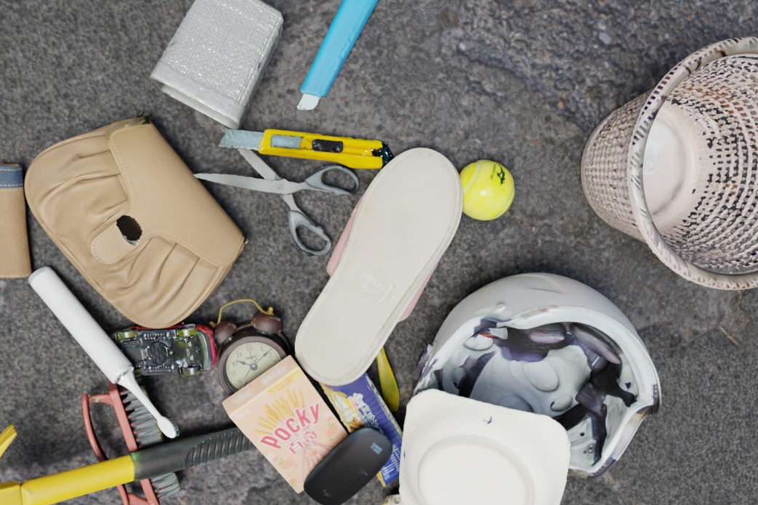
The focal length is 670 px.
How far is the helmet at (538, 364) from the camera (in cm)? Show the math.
Edge pixels: (453, 308), (655, 412)
Real size parallel to the image plane ≈ 24.2 cm
Size in pixels = sqrt((655 - 453)^2 + (412 - 308)^2) = 227 px
Depth = focal length * real size / size in pixels = 670 * 24.2 / 227 = 71.4 cm
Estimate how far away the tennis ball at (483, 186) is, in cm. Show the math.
Edge pixels: (486, 159), (486, 221)
Real size parallel to the image plane ≈ 6.7 cm
Size in pixels = 221 - 159 = 62 px
Depth = focal length * real size / size in pixels = 670 * 6.7 / 62 = 72.4 cm
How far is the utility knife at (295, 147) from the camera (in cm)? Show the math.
Edge pixels: (222, 138), (393, 157)
Real size parallel to the image plane ≈ 17.7 cm
Size in pixels = sqrt((393 - 222)^2 + (157 - 138)^2) = 172 px
Depth = focal length * real size / size in pixels = 670 * 17.7 / 172 = 68.9 cm
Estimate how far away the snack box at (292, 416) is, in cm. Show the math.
Edge pixels: (232, 394), (302, 491)
Real size parallel to the image plane ≈ 12.8 cm
Size in pixels = sqrt((302 - 232)^2 + (491 - 394)^2) = 120 px
Depth = focal length * real size / size in pixels = 670 * 12.8 / 120 = 71.5 cm
